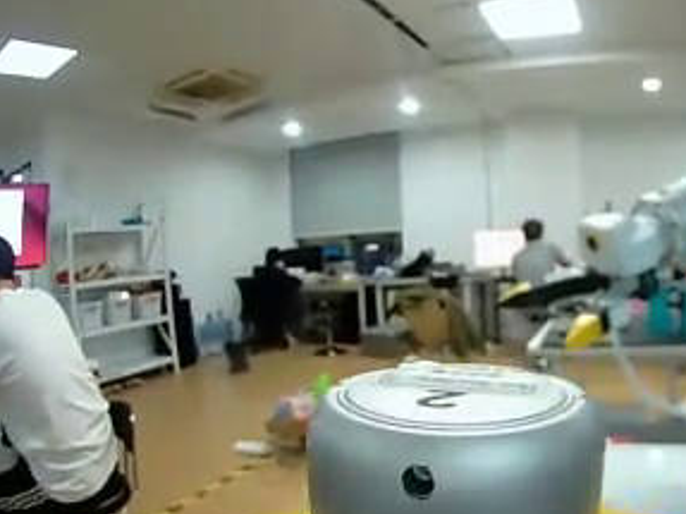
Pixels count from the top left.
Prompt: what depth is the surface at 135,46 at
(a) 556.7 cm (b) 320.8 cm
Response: (b) 320.8 cm

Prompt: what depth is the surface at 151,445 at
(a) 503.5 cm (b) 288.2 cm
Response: (b) 288.2 cm

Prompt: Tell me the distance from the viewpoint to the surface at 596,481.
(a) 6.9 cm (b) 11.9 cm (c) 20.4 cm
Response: (a) 6.9 cm

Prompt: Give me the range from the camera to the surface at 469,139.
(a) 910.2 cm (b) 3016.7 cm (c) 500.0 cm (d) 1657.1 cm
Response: (c) 500.0 cm

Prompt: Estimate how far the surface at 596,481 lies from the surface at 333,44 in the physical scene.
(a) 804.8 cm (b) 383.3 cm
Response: (b) 383.3 cm

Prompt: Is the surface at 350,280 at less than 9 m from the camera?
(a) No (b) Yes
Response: (b) Yes

